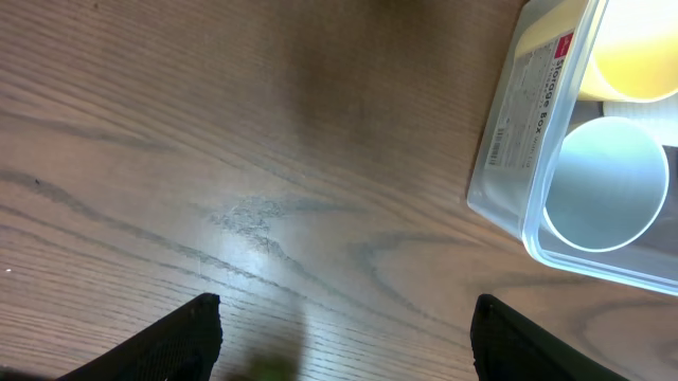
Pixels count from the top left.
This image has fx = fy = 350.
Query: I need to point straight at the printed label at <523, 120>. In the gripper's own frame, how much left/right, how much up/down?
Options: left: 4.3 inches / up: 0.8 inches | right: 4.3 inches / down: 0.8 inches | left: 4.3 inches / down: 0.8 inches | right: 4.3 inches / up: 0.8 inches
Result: right: 4.3 inches / up: 0.8 inches
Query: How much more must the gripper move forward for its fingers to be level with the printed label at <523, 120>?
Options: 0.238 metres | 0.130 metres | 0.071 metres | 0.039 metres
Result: 0.130 metres
